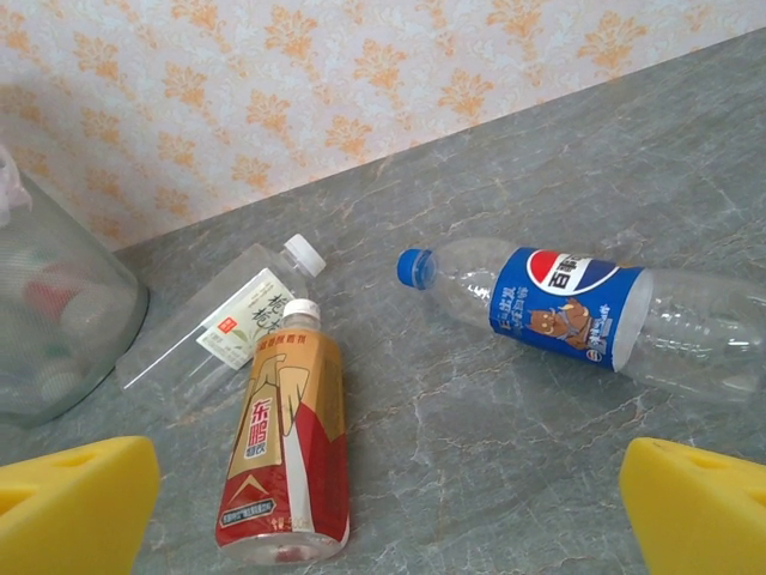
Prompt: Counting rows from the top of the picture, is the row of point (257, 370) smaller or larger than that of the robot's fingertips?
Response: Smaller

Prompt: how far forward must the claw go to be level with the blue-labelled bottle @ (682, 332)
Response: 0.128 m

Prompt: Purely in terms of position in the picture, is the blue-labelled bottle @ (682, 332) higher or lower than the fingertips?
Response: Higher

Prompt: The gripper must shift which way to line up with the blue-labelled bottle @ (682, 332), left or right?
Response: Right

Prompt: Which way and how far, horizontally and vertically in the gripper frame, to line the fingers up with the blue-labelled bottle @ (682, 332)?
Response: Right by 0.146 m / down by 0.050 m

